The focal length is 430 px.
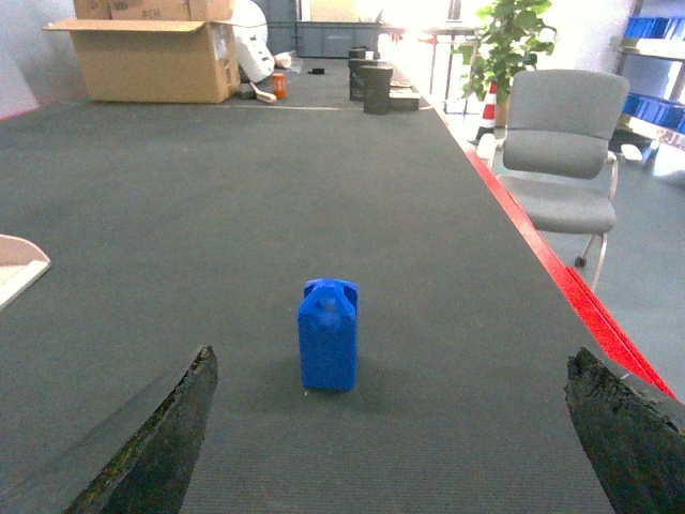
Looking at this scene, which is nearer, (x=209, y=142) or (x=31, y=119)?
(x=209, y=142)

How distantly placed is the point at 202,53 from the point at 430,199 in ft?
3.260

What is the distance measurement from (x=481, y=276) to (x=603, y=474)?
1.520ft

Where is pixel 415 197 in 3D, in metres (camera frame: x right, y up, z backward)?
(0.116, 0.124, -0.761)

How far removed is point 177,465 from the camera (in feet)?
0.268

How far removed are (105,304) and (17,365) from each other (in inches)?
3.92

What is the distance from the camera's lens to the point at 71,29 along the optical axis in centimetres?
124.2

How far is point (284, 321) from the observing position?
442 mm

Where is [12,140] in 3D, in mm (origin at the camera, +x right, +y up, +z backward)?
(-810, 303, -1017)

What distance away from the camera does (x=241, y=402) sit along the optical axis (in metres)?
0.351

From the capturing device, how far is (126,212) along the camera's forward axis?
26.63 inches

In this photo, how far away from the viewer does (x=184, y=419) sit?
0.082m

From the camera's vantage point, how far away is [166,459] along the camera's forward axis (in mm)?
78

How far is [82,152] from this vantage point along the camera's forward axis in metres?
0.951

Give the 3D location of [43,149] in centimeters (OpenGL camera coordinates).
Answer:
(-69.8, 26.8, -96.3)

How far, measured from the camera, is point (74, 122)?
1173 mm

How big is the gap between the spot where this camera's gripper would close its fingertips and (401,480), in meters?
0.233

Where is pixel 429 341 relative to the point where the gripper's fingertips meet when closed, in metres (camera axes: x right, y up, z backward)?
(0.068, -0.050, -0.318)

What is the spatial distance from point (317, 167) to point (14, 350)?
61.3 cm

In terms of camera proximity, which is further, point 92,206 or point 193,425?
point 92,206

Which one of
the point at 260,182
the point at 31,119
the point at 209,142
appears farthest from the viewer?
the point at 31,119

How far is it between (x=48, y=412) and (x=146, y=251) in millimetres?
268

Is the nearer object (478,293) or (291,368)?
(291,368)

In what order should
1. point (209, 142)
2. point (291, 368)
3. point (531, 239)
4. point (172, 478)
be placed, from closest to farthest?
point (172, 478), point (291, 368), point (531, 239), point (209, 142)

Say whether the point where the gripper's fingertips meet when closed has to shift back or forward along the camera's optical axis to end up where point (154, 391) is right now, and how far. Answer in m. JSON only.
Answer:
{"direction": "back", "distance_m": 0.020}

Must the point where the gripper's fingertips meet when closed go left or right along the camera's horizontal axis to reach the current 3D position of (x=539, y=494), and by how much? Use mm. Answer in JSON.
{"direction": "right", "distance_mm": 119}

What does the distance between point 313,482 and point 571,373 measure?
0.803 feet
